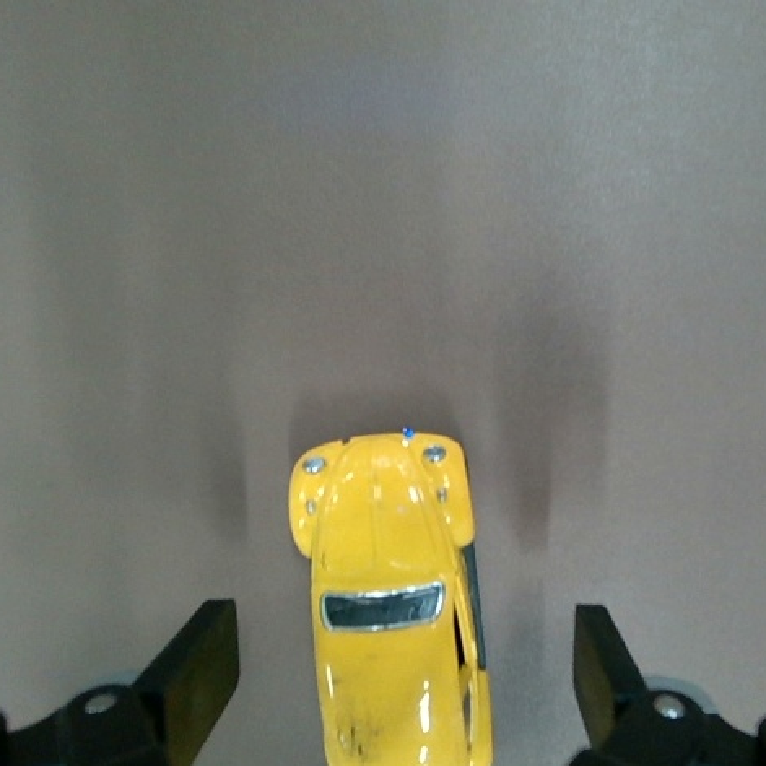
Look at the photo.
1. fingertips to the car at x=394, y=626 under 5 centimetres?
Yes
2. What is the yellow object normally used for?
Playing with or displaying
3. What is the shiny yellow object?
A toy car
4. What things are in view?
A yellow toy car sits on a plain greyish surface between two black gripper fingers.
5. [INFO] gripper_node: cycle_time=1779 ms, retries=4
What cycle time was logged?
The logged cycle time was 1779 ms.
